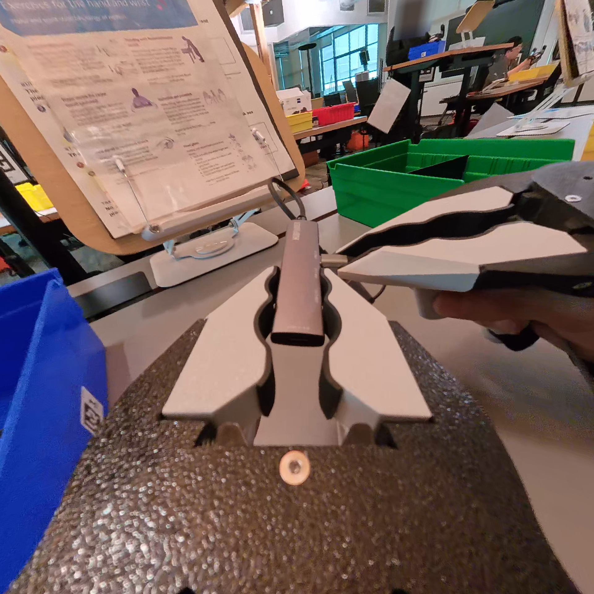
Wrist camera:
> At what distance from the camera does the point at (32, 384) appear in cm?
Estimated at 13.7 centimetres.
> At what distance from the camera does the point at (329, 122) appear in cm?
Estimated at 195.1 centimetres.
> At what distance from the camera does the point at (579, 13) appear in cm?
Estimated at 72.7 centimetres.
